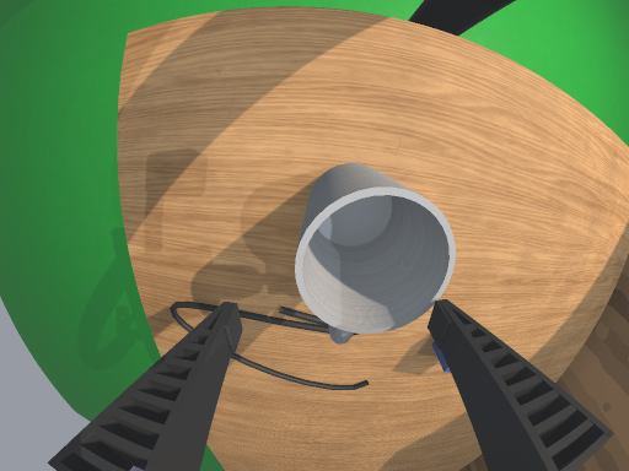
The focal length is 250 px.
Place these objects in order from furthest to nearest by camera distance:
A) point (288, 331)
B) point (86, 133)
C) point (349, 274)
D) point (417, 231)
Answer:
point (86, 133) → point (288, 331) → point (349, 274) → point (417, 231)

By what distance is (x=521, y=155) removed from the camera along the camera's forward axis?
0.544 ft

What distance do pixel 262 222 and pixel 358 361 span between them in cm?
18.0

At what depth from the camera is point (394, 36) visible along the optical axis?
0.14 m

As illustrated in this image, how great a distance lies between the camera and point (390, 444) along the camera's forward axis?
34.6 centimetres

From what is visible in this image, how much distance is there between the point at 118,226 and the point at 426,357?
1.40m

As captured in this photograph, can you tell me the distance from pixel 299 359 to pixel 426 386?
7.11 inches

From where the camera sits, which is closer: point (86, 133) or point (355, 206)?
point (355, 206)

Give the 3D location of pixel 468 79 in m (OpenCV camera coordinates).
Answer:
(0.122, -0.124, 0.148)

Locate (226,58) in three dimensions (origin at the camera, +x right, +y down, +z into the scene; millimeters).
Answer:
(-66, -133, 149)

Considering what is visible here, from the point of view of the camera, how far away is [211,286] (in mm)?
220

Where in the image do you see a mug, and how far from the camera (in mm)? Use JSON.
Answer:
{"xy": [371, 253], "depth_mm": 177}

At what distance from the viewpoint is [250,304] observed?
22.5cm

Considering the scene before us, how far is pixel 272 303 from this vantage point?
224 millimetres

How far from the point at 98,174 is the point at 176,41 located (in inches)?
50.18

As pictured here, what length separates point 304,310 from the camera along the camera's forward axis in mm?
226

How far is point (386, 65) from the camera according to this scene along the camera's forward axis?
5.90 inches

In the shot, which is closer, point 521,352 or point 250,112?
point 250,112
